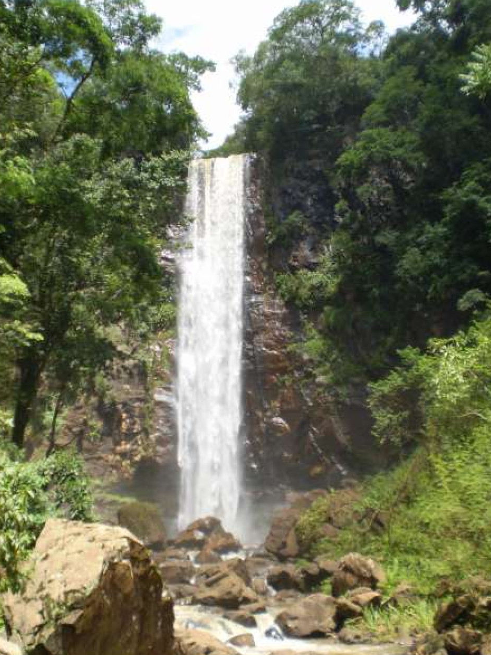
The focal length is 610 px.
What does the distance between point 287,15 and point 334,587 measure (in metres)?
25.8

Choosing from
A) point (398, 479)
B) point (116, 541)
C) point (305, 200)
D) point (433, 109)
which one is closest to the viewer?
point (116, 541)

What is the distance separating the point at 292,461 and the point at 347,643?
11.8m

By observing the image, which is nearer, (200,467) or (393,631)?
(393,631)

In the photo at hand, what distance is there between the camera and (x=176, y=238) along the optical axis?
2560cm

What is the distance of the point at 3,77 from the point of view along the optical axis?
1125 centimetres

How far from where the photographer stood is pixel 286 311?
23.4 m

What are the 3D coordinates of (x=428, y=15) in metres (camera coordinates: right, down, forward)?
(7.27, -12.33, 24.25)

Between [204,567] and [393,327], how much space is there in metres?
10.6

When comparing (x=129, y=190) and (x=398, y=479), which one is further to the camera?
(x=398, y=479)

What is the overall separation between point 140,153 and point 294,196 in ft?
21.5

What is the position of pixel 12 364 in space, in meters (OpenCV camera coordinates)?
(-5.49, 0.88, 14.39)

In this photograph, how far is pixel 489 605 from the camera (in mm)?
8130

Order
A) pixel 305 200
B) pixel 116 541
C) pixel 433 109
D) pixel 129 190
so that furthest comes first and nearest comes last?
pixel 305 200 → pixel 433 109 → pixel 129 190 → pixel 116 541

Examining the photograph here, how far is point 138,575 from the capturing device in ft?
21.7

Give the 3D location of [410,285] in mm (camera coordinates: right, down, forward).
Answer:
(5193, -1330, 19295)

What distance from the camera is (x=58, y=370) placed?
533 inches

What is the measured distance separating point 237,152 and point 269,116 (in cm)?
423

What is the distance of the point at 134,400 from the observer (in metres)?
21.9

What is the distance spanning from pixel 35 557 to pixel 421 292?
16.1 metres

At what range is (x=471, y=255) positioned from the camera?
18530 mm

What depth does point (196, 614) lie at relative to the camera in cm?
1155

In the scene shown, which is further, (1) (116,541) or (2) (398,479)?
(2) (398,479)
